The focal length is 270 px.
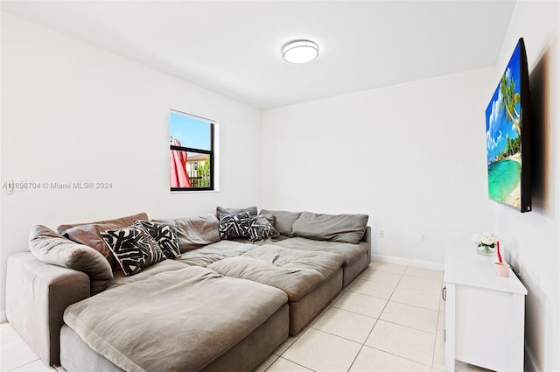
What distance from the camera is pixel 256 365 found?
1.58 m

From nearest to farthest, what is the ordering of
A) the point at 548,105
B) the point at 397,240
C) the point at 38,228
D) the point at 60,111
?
the point at 548,105 → the point at 38,228 → the point at 60,111 → the point at 397,240

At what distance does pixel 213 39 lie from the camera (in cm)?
252

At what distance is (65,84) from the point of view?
244 cm

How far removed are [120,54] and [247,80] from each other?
1.42 meters

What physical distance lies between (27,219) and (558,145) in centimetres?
355

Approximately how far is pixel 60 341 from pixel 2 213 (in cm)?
123

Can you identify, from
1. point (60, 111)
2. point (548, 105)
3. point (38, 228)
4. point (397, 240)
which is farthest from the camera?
point (397, 240)

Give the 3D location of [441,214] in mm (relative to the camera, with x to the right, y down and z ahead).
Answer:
(2036, 353, 3385)

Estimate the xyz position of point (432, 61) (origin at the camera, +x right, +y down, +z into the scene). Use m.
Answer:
(1.70, -1.38, 2.98)

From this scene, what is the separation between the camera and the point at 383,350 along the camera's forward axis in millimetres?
1799

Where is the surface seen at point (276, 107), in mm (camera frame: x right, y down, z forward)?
(-69, -1388, 4730)

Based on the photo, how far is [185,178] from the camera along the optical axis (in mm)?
3729

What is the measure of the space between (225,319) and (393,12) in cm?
250

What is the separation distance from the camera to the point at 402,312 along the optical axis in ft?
7.63

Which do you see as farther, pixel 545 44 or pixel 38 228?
pixel 38 228

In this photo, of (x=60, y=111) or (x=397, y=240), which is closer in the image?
(x=60, y=111)

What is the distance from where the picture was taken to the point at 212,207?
3.95 meters

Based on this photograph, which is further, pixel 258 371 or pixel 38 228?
pixel 38 228

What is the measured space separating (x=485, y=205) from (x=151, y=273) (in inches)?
141

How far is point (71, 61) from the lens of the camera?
2.47 meters

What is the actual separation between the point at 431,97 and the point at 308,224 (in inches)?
89.9

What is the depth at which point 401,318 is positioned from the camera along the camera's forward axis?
2219 millimetres
